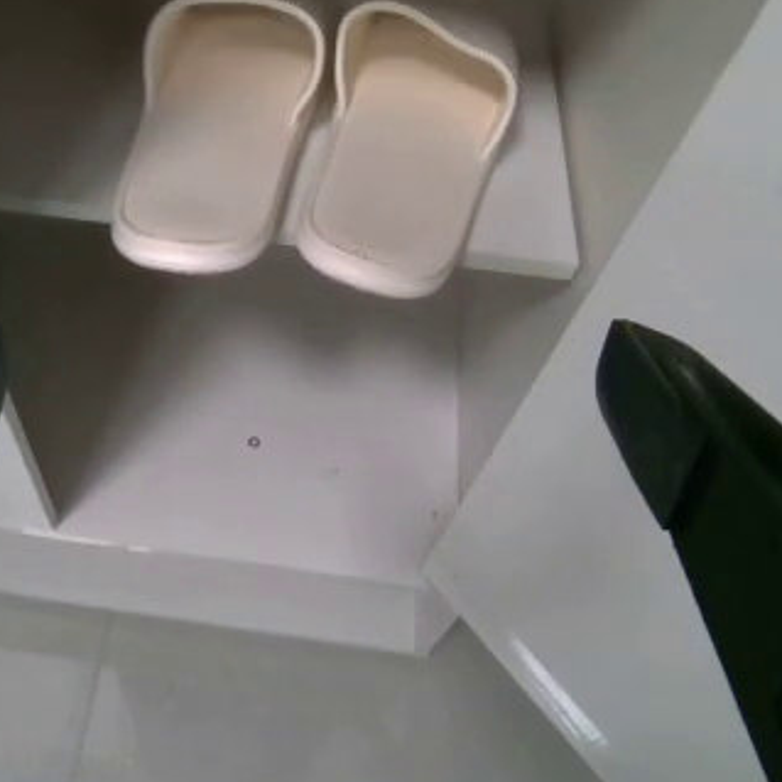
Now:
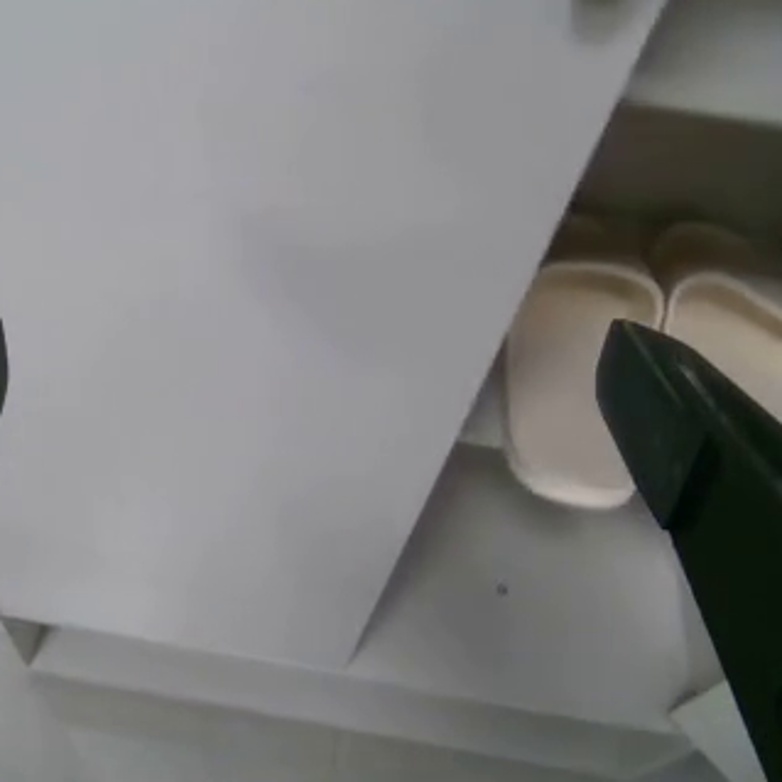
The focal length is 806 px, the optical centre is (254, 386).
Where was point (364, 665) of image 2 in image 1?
[88, 527]
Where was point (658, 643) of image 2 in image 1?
[426, 494]
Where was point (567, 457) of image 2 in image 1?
[188, 224]
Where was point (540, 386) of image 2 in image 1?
[174, 149]
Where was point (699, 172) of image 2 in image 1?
out of view
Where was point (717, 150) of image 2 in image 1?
out of view
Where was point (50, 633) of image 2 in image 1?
out of view
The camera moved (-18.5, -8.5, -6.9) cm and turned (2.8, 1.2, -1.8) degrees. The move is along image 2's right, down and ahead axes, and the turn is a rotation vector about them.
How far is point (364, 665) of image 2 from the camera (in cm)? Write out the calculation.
Match in image 1: (88, 527)
Lens distortion: small
With the camera's turn undone = (88, 527) rotated by (-2.8, -1.2, 1.8) degrees = (64, 563)
Disparity in x = 64 - 364 = -300 px
Pixels from centre = 64 - 254 = -190 px
Depth = (focal length · move right - pixels from centre · move ahead) / disparity = (806 · (-18.5) - (-190) · (-6.9)) / (-300) = (-14911 - 1311) / (-300) = -16222 / (-300) = 54.1 cm
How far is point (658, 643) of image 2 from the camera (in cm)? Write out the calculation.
Match in image 1: (426, 494)
Lens distortion: small
With the camera's turn undone = (426, 494) rotated by (-2.8, -1.2, 1.8) degrees = (406, 539)
Disparity in x = 406 - 658 = -252 px
Pixels from centre = 406 - 254 = 152 px
Depth = (focal length · move right - pixels from centre · move ahead) / disparity = (806 · (-18.5) - 152 · (-6.9)) / (-252) = (-14911 - (-1048.8)) / (-252) = -13862.2 / (-252) = 55.0 cm
